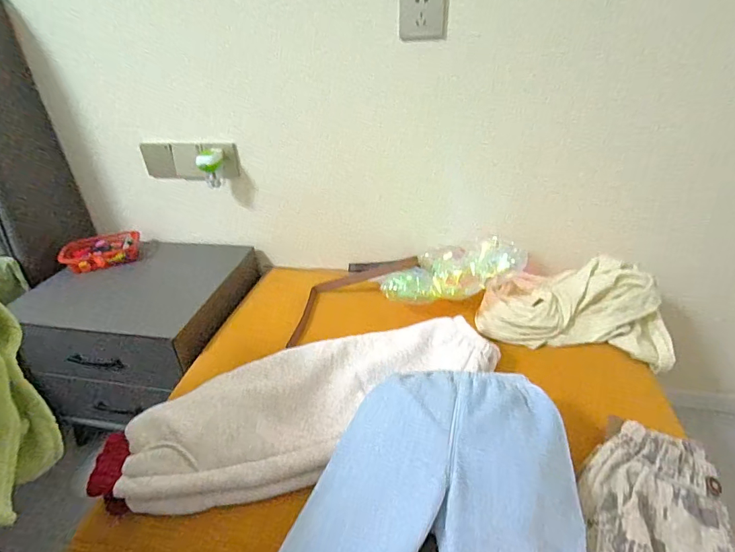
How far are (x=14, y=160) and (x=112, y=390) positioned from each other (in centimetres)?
59.5

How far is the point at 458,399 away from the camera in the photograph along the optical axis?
53.3 centimetres

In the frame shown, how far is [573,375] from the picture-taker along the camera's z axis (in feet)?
2.40

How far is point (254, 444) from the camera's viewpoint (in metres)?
0.59

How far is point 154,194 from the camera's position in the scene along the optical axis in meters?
1.18

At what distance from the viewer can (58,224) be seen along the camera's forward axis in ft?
3.57

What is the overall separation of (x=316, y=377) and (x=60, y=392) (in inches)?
24.62

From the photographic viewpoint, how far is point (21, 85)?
37.81 inches

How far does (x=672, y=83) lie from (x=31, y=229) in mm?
1783

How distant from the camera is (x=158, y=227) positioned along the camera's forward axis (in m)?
1.21

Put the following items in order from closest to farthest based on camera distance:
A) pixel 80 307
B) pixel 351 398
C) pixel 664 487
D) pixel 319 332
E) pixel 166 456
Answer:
pixel 664 487
pixel 166 456
pixel 351 398
pixel 319 332
pixel 80 307

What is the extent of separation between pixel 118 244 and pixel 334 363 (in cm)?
71.8

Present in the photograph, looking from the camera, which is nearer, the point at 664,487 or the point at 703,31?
the point at 664,487

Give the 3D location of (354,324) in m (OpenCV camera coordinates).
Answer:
(-0.031, 0.111, 0.957)

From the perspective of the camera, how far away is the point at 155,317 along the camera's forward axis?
1.25m

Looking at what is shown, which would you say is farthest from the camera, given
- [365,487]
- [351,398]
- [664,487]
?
[351,398]

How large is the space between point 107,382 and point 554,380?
98.0 cm

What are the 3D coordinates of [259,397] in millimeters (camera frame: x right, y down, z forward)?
(-172, 191, 656)

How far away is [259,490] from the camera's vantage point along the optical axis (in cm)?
57.3

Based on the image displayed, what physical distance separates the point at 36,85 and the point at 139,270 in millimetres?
512

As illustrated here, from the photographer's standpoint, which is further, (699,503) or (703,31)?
(703,31)

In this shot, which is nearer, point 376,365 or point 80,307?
point 376,365

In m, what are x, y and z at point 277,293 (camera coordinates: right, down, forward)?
(-0.232, 0.046, 1.067)
